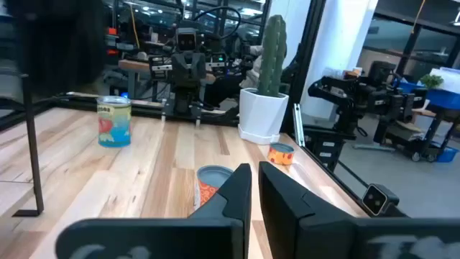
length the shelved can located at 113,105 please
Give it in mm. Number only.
108

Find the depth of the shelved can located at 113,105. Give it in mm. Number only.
476

